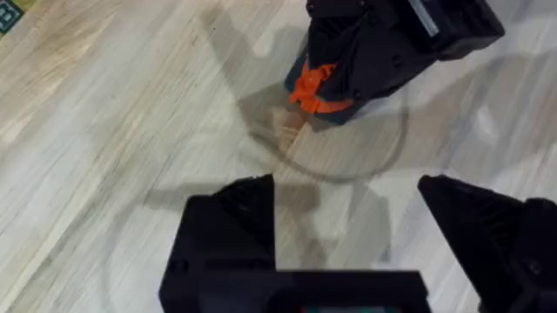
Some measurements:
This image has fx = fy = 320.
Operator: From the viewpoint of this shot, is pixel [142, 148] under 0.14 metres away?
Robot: nope
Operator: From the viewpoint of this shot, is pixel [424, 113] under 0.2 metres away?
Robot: nope
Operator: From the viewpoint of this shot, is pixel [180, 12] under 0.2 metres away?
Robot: nope
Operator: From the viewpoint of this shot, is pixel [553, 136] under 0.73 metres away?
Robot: yep
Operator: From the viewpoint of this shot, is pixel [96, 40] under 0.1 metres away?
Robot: nope
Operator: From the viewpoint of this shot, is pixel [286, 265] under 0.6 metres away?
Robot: yep
